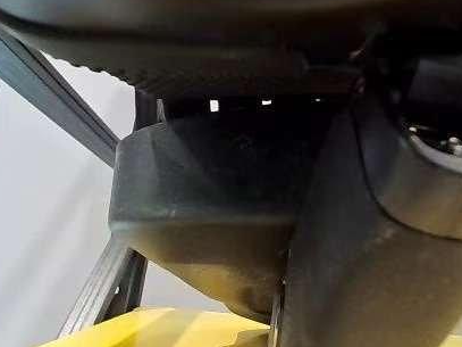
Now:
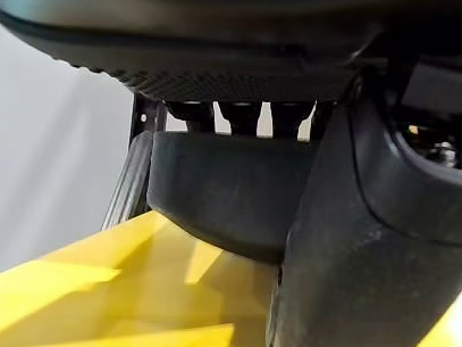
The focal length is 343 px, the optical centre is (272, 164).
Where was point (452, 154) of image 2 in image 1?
on the gripper
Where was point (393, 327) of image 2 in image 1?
on the gripper
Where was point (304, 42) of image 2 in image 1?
on the gripper
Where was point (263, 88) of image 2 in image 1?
on the gripper
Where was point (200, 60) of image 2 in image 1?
on the gripper
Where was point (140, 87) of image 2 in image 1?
on the gripper
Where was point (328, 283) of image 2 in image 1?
on the gripper
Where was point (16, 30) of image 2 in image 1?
on the gripper
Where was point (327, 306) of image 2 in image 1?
on the gripper
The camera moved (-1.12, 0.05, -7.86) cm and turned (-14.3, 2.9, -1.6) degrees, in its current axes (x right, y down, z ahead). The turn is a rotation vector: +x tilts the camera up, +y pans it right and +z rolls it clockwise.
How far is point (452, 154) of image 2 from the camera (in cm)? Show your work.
Match in image 1: it moves with the camera, so can't triangulate
Depth ≈ 6.0 cm
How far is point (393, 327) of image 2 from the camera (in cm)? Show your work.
Match in image 1: it moves with the camera, so can't triangulate
Depth ≈ 7.0 cm
